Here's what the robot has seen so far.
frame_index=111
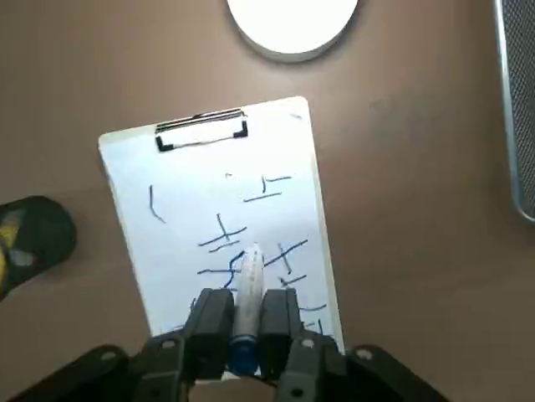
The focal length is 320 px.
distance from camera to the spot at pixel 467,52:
0.313 metres
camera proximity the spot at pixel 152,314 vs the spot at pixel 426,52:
The spot at pixel 426,52
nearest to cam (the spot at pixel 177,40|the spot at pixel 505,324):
The spot at pixel 177,40
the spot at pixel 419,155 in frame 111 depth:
0.335 metres
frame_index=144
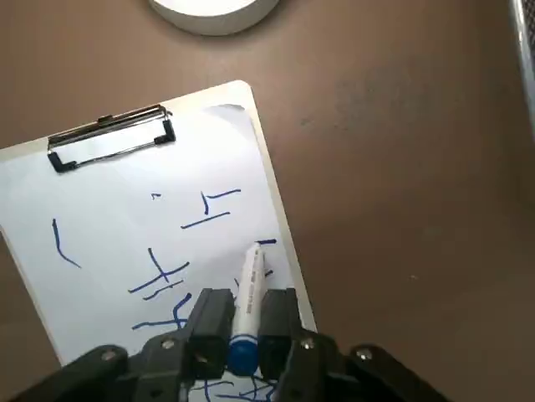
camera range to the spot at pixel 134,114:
0.241 metres
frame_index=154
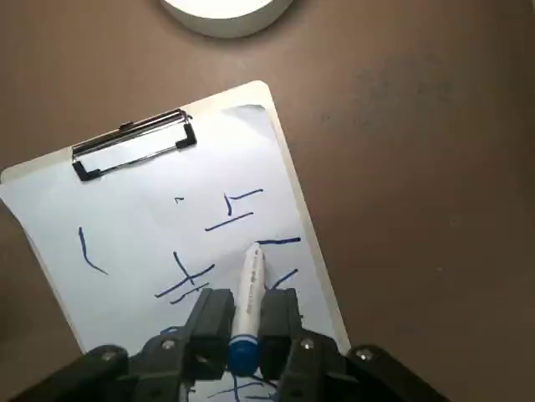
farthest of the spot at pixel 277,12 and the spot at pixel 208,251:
The spot at pixel 208,251
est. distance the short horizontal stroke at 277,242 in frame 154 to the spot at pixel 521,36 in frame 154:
0.236 metres
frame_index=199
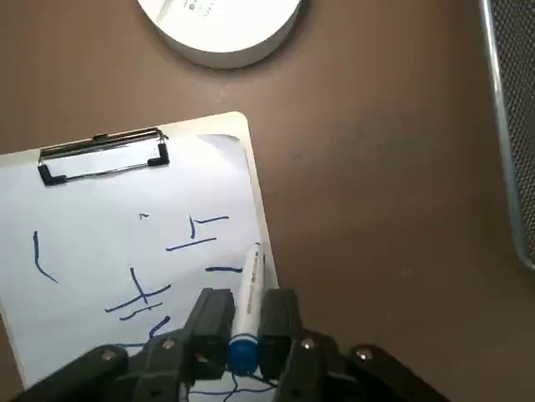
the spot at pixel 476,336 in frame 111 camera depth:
0.374 metres
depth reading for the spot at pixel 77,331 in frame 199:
0.262 metres
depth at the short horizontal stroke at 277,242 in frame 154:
0.262 metres
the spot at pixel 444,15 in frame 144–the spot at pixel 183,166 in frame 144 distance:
0.222 metres
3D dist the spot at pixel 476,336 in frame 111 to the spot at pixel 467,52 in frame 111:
0.312 metres
